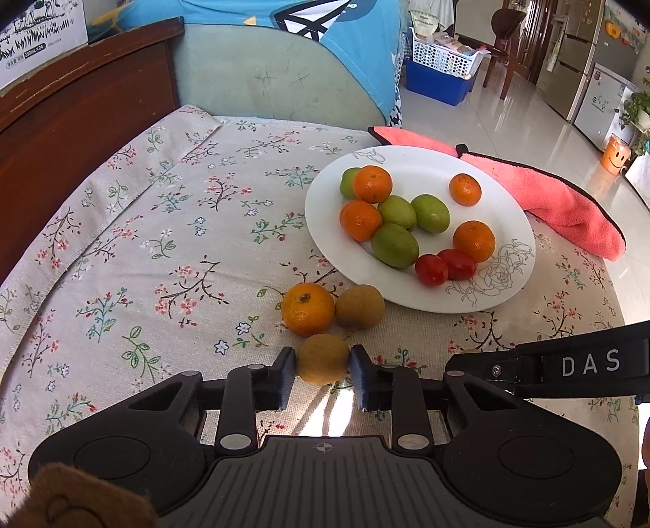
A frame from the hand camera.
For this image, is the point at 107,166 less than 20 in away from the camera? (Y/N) Y
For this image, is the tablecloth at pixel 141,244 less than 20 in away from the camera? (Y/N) Y
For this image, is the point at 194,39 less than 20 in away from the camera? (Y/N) Y
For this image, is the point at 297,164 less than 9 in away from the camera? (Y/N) N
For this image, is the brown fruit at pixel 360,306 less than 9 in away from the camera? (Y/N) Y
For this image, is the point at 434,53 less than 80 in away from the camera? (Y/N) Y
